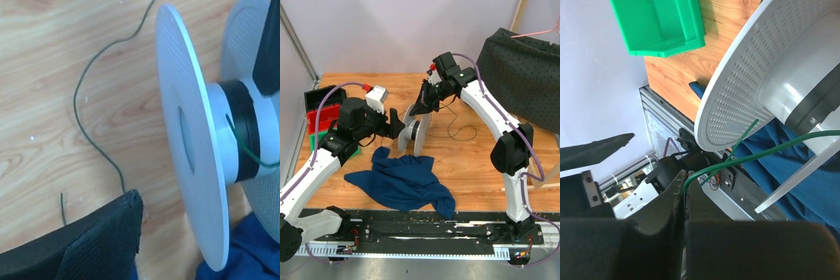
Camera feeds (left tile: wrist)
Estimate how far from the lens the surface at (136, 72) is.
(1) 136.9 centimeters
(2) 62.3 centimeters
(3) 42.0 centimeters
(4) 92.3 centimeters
3
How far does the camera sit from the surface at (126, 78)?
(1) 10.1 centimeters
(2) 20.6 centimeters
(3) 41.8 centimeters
3
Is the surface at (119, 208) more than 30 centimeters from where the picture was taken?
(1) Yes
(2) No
2
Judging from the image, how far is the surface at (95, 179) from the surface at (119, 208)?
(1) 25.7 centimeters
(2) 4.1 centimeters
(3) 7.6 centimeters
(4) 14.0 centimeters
1
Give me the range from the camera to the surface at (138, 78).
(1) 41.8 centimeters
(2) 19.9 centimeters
1
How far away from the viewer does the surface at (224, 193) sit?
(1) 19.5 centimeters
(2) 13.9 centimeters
1
